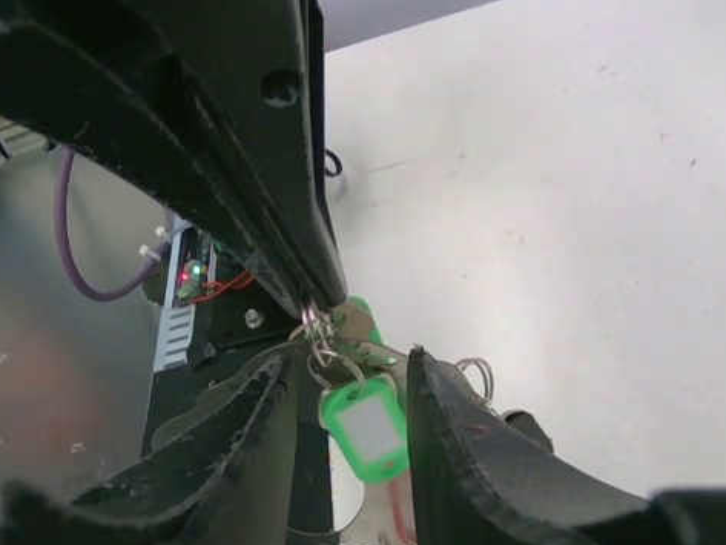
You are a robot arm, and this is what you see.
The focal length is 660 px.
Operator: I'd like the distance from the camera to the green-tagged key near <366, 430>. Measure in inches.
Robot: 6.8 in, roughly.
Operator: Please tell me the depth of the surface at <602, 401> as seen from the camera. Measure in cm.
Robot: I'd estimate 36.1 cm.
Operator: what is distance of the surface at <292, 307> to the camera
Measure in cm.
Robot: 16.8 cm or so.
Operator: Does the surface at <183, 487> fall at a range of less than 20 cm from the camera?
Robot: Yes
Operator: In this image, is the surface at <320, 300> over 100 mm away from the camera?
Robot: Yes
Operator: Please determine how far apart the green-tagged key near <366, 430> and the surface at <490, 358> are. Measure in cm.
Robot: 23.8 cm
